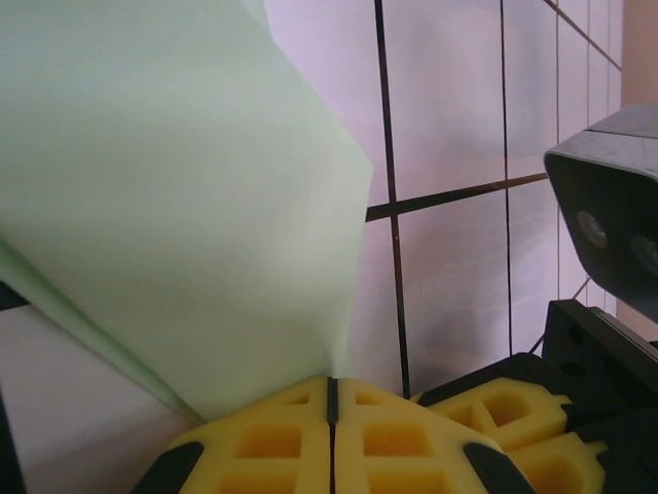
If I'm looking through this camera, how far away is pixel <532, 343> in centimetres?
23.8 cm

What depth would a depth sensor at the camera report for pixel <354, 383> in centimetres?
8.6 cm

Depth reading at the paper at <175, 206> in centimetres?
7.0 cm

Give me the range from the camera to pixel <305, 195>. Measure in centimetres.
9.3 cm

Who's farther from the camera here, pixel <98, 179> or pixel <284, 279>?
pixel <284, 279>

